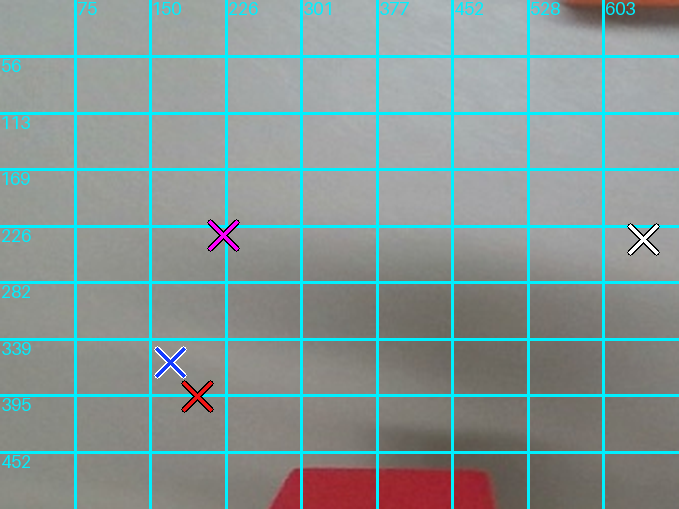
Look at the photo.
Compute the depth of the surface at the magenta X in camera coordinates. 277 mm
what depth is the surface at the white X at 252 mm
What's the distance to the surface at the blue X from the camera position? 286 mm
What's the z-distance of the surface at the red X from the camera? 286 mm
